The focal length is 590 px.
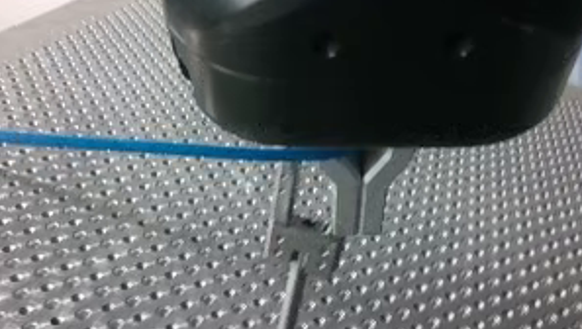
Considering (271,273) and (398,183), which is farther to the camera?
(398,183)

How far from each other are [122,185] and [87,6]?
1.291 feet

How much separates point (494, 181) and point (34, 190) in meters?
0.394

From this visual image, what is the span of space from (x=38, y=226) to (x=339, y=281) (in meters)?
0.206

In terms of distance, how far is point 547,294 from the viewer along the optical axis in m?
0.425

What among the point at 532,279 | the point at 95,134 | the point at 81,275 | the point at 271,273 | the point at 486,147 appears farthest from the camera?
the point at 486,147

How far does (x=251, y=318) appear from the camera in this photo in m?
0.362

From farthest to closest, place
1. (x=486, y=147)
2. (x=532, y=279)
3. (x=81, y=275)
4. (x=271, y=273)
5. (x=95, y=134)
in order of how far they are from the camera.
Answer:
(x=486, y=147) > (x=95, y=134) > (x=532, y=279) > (x=271, y=273) > (x=81, y=275)

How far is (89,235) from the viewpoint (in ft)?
1.322

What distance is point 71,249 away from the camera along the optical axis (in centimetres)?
38.9

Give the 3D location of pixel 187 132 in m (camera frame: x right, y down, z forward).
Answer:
(-0.094, -0.029, 0.542)

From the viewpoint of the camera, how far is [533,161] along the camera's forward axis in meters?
0.602

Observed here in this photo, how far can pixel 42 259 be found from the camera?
1.243 feet

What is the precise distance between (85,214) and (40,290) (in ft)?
0.252

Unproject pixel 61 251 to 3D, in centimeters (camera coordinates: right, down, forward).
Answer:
(-14.8, 5.6, 38.9)

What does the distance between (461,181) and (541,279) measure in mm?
129

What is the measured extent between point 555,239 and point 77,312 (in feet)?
1.217

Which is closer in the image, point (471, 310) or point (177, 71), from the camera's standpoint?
point (471, 310)

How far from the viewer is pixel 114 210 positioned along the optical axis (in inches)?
16.94

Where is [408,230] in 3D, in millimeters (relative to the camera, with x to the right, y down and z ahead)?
(93, 52, 465)

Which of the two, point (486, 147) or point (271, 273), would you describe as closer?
point (271, 273)

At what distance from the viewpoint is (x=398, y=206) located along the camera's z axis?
495 millimetres

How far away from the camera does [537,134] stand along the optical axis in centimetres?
65.9
